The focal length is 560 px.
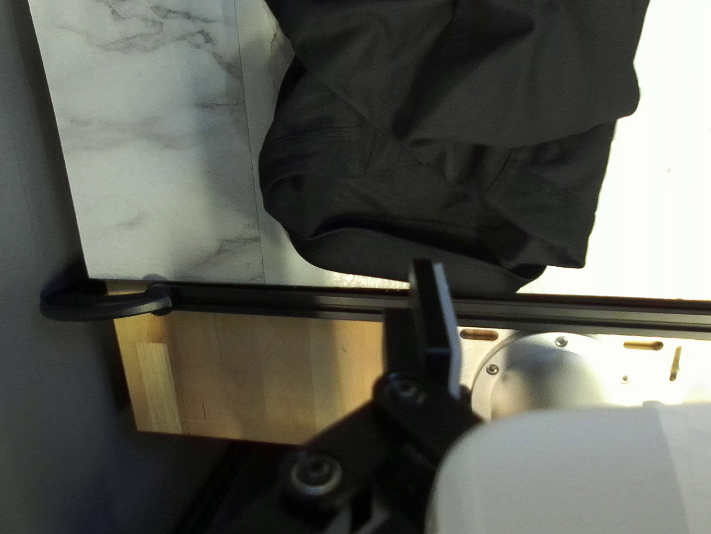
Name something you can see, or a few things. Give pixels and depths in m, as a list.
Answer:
- crumpled garment [455,126]: 0.341 m

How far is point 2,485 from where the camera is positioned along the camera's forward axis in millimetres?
443

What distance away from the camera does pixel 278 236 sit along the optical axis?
17.34 inches

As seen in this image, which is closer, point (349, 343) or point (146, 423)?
point (349, 343)

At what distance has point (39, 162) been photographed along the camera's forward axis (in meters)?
0.457

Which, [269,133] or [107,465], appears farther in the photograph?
[107,465]

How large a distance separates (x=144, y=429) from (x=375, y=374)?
0.799ft

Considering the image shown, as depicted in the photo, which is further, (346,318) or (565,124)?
(346,318)

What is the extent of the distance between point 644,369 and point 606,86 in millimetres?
215

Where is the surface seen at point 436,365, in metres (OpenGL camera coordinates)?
(0.015, -0.019, -0.106)

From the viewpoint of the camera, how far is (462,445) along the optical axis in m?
0.075

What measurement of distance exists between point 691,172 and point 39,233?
1.617 ft

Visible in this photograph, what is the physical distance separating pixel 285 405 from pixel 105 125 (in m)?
0.273

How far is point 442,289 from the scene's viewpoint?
0.423 feet

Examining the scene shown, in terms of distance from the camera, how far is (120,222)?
46.3 cm

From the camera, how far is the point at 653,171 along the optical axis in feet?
1.223

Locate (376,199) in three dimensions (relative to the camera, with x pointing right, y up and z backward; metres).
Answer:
(0.015, 0.047, -0.398)

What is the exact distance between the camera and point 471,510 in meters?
0.065
